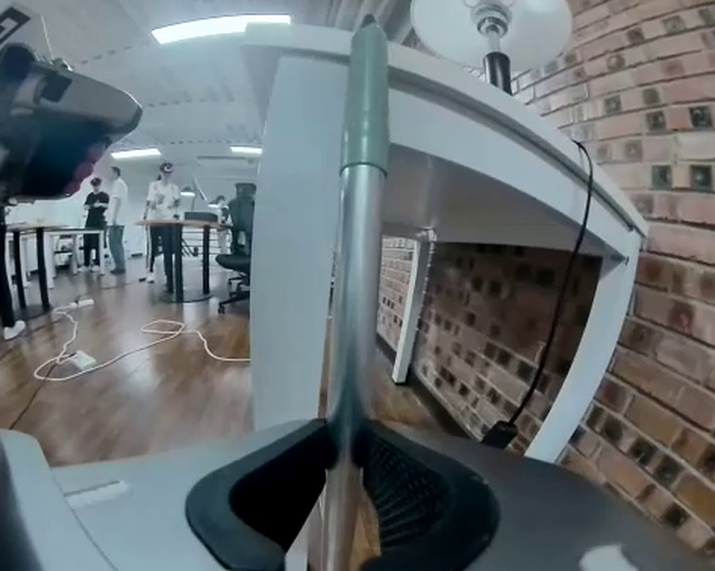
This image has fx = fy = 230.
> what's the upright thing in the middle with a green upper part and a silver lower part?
a pen or marker
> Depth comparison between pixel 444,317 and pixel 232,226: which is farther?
pixel 232,226
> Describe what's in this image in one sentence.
A gripper holds a green and silver pen-like object upright in front of a white table by a brick wall, with people standing around desks in the room behind.
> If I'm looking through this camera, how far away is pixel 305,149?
12.1 cm
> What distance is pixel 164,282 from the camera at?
243.9 cm
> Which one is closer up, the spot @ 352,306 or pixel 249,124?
the spot @ 352,306
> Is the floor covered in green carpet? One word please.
No
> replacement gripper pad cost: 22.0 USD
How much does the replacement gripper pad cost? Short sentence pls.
The replacement gripper pad costs 22.0 USD.
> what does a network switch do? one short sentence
It connects devices on a local network and forwards data to the right one.
